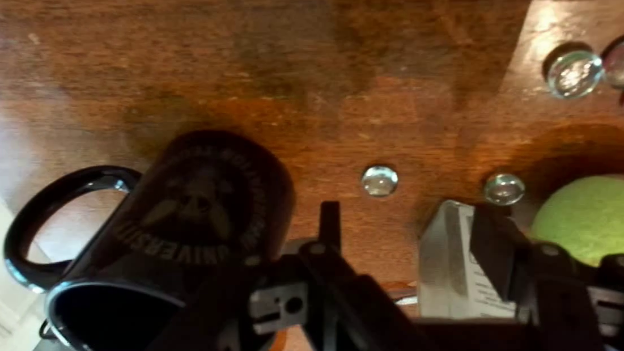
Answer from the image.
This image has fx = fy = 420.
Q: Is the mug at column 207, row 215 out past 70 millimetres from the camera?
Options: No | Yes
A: Yes
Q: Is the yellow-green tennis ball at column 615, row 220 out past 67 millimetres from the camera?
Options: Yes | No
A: Yes
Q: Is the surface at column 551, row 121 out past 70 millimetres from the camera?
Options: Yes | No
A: Yes
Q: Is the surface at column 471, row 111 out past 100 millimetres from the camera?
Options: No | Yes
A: Yes
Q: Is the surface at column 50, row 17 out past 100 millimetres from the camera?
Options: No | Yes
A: Yes
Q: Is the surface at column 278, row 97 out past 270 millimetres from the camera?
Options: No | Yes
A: No
